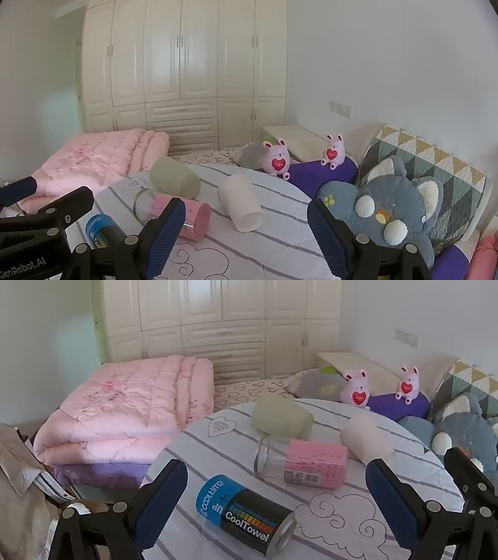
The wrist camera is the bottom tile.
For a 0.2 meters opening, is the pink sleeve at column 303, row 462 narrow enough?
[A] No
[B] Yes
B
